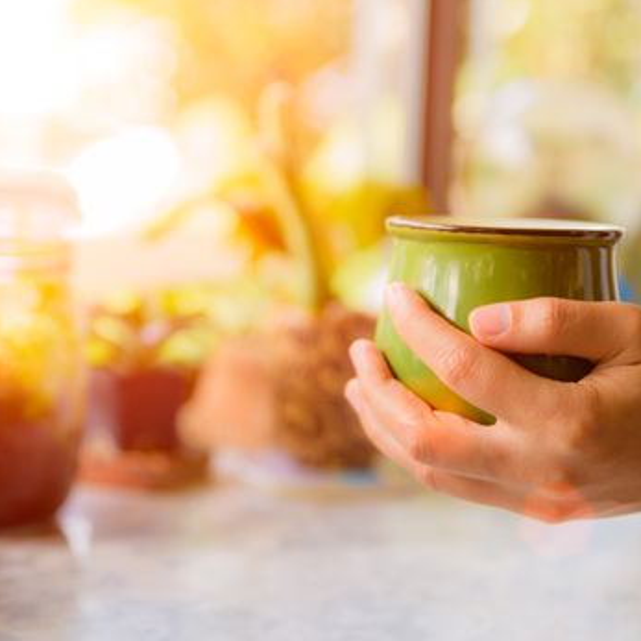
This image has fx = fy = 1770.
Input: Identify the one closer to the camera: the point at (56, 215) or the green ceramic cup at (494, 279).
Output: green ceramic cup at (494, 279)
Input: Depth comparison between the point at (305, 374) and the cup rim at (503, 228): which is farther?
Output: point at (305, 374)
Input: Determine the distance from the cup rim at (503, 228) to the green ceramic cup at (494, 279). I need it in inches. Just the number.
Output: 0.8
Input: How far off is the point at (48, 545) from whoever took this picture in inches? Just the number.
Output: 33.5
